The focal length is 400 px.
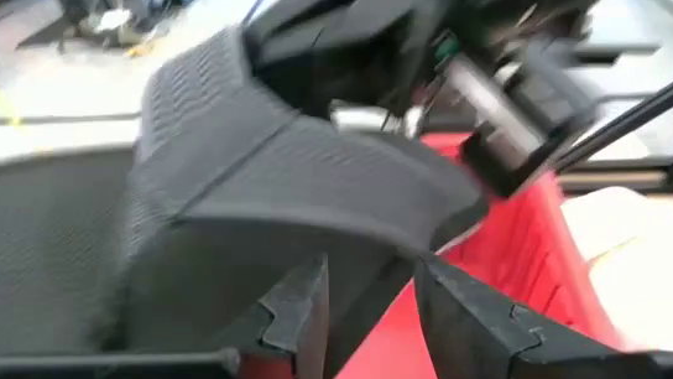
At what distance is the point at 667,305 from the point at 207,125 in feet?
1.97

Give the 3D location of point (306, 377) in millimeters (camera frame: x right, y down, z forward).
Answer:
(-5, 33, 70)

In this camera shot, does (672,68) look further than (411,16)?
Yes

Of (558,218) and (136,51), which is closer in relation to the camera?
(558,218)

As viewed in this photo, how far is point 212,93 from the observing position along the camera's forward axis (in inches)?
4.90

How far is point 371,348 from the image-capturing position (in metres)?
0.48

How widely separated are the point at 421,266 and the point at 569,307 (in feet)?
0.84

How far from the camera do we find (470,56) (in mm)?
159

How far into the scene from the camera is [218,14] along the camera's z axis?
4462 millimetres

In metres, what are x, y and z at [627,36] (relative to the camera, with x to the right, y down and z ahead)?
(0.652, -0.342, 0.896)

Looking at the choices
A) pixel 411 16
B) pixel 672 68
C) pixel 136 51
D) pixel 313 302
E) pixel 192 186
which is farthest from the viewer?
pixel 136 51

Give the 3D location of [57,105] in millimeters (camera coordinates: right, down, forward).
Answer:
(-2284, -684, 3235)

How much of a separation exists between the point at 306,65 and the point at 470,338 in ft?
0.37

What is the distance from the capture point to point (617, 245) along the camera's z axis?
1.829ft

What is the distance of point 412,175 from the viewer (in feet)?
0.42

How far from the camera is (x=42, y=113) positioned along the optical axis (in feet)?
10.38

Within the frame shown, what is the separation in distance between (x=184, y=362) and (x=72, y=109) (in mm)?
3807

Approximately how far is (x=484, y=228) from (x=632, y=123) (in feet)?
0.90

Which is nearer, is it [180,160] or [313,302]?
[313,302]

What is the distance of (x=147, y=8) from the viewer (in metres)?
4.31

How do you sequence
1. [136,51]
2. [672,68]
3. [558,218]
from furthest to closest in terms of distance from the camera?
[136,51]
[672,68]
[558,218]

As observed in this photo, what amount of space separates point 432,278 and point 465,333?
0.058 ft

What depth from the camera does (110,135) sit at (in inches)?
110.02
